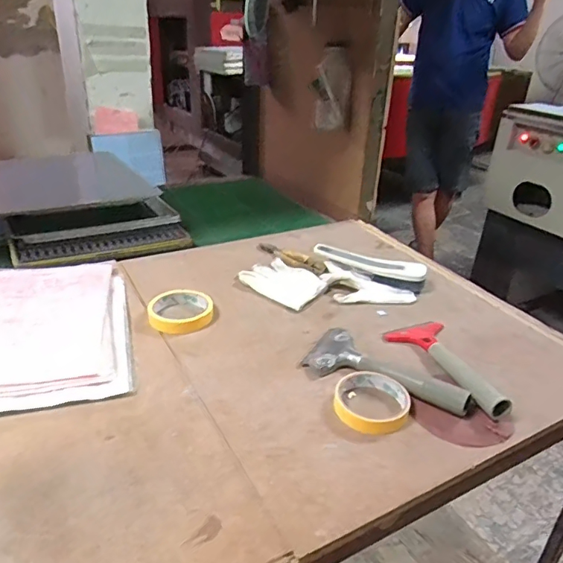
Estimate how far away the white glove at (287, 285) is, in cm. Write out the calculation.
Endpoints: (237, 275), (326, 285)
True span ≈ 15.2 cm
Span in the image = √((326 - 237)² + (285 - 275)²) = 90 px
Focal length ≈ 490 px
Depth = focal length · true span / span in the image = 490 · 15.2 / 90 = 82.8 cm
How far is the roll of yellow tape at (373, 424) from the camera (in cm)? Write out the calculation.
Endpoints: (332, 402), (411, 402)
True span ≈ 9.1 cm
Span in the image = 411 - 332 = 79 px
Depth = focal length · true span / span in the image = 490 · 9.1 / 79 = 56.4 cm
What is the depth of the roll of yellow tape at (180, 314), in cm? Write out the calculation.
Endpoints: (147, 311), (214, 311)
True span ≈ 10.0 cm
Span in the image = 214 - 147 = 67 px
Depth = focal length · true span / span in the image = 490 · 10.0 / 67 = 73.1 cm
